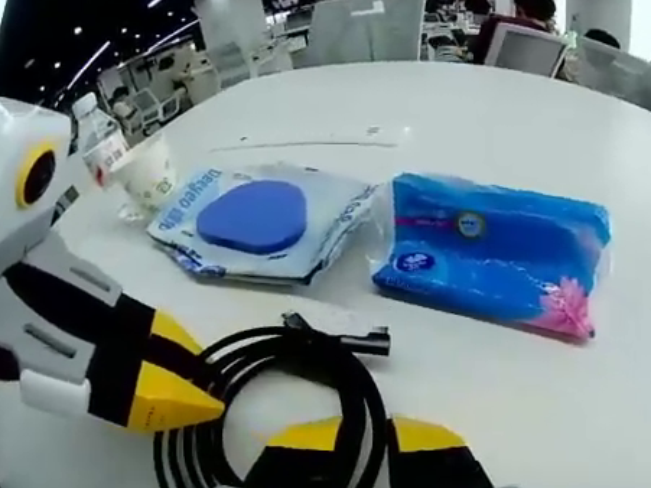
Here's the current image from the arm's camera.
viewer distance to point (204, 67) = 336.7cm
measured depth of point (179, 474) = 11.1cm
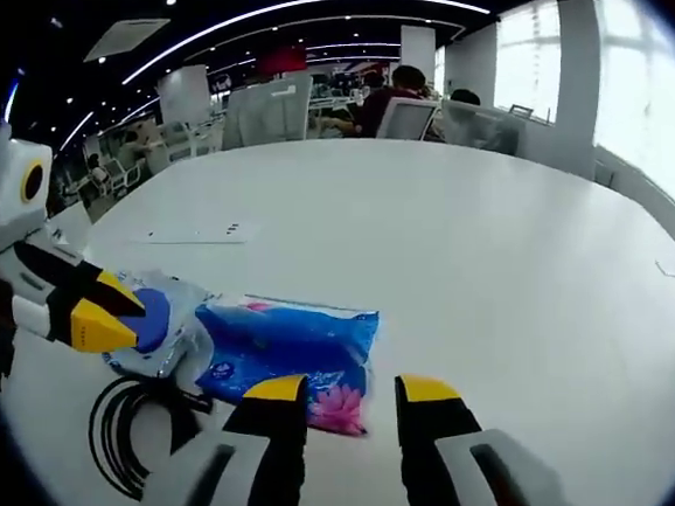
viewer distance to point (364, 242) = 30.9cm
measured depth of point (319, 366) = 15.6cm
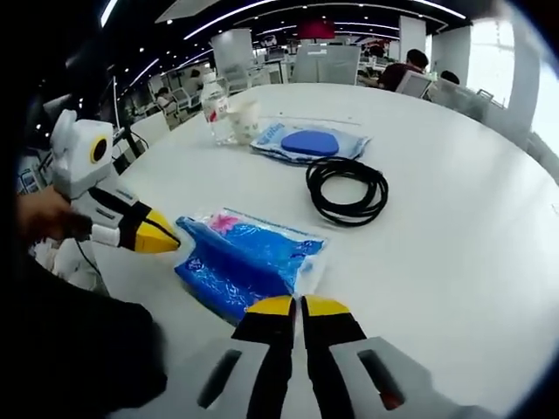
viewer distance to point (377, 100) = 59.6cm
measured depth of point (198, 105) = 332.9cm
